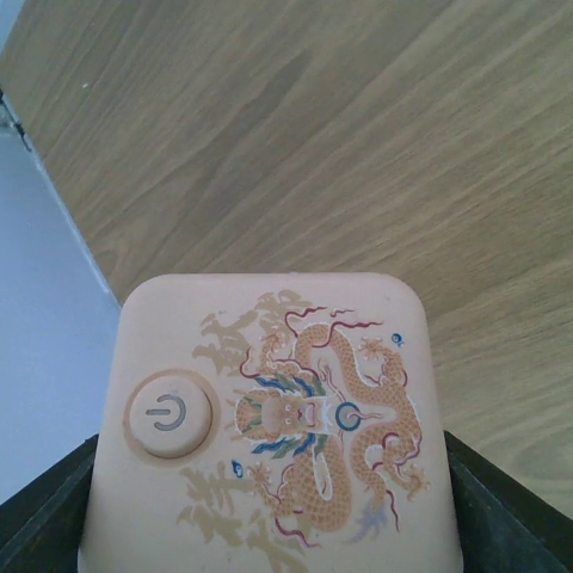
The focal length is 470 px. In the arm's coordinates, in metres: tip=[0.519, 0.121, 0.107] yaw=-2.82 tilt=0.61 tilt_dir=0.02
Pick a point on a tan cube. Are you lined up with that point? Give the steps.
Tan cube: pixel (271, 418)
Going straight down, the gripper lands at: (413, 328)
Offset right in the picture ≈ 0.010 m, after correcting for the viewing angle (in raw pixels, the point is left of the landing spot)
Offset up in the picture ≈ 0.021 m, after correcting for the viewing angle (in raw pixels, the point is below the landing spot)
Picture right, in the arm's axes = (cos(yaw), sin(yaw)) = (cos(-2.82), sin(-2.82)) = (-0.949, -0.316)
Picture up, in the arm's axes = (-sin(yaw), cos(yaw)) = (0.316, -0.949)
Move = offset right × picture right + offset up × picture up = 0.010 × (-0.949, -0.316) + 0.021 × (0.316, -0.949) = (-0.003, -0.023) m
Goal = tip + move = (0.519, 0.121) + (-0.003, -0.023) = (0.516, 0.098) m
Length of the move = √((-0.003)² + (-0.023)²) = 0.023 m
Lined up (within 0.02 m)? 0.023 ≥ 0.02, so no
